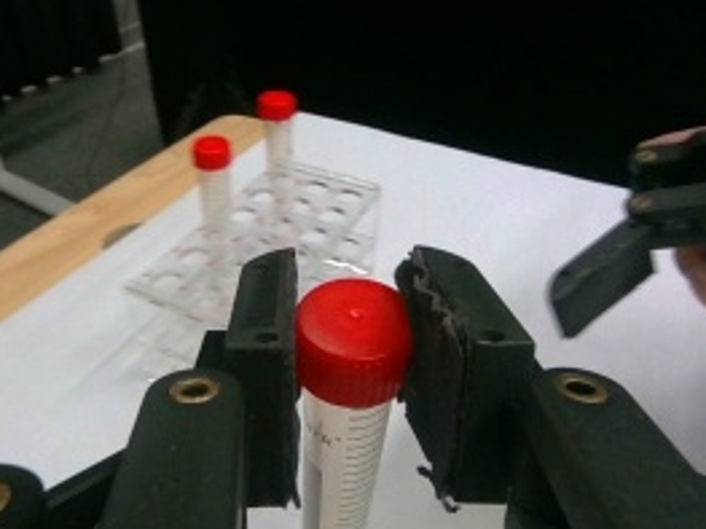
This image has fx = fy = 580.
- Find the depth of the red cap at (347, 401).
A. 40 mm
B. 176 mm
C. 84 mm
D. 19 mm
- C.
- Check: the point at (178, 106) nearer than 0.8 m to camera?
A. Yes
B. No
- B.
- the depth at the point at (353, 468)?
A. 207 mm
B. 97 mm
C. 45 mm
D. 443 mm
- B.
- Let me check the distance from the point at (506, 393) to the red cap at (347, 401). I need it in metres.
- 0.022 m
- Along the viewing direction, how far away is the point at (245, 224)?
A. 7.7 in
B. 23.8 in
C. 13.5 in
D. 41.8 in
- C.
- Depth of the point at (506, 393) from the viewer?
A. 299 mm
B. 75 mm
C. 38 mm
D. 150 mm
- B.
